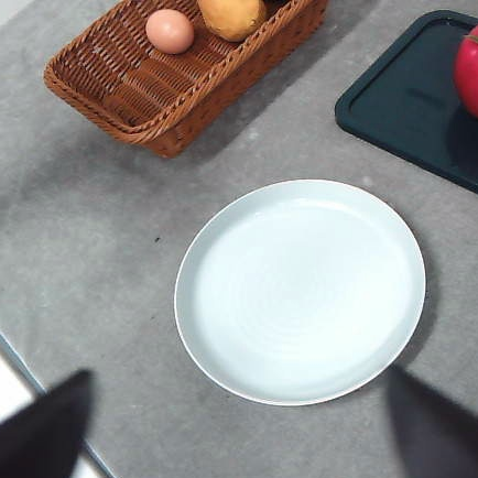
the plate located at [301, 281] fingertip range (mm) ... 263
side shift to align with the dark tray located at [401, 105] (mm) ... right: 144
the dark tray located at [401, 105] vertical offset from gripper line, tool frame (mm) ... up: 43
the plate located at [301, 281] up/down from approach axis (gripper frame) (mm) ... down: 79
